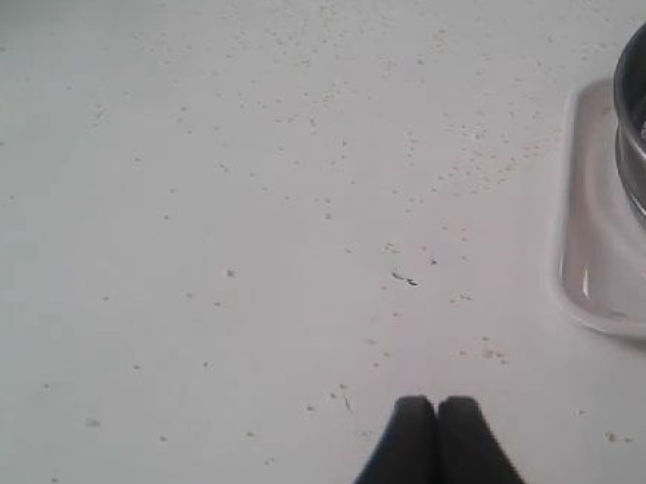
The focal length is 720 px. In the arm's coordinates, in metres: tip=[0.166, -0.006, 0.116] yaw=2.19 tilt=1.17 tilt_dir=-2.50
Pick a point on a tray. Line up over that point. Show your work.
Tray: at (621, 289)
Where the gripper would land: below the image
Error right in the image ≈ 0.077 m
Error up in the image ≈ 0.154 m
Image right, in the arm's axes = (cos(yaw), sin(yaw)) = (cos(2.19), sin(2.19)) = (-0.580, 0.814)
Image up, in the arm's axes = (-sin(yaw), cos(yaw)) = (-0.814, -0.580)
Move = error right × image right + error up × image up = 0.077 × (-0.580, 0.814) + 0.154 × (-0.814, -0.580) = (-0.170, -0.027) m
Target = tip + move = (0.166, -0.006) + (-0.170, -0.027) = (-0.004, -0.033) m
Length of the move = √((-0.170)² + (-0.027)²) = 0.172 m
Lined up before moving (within 0.02 m)? 0.172 ≥ 0.02, so no
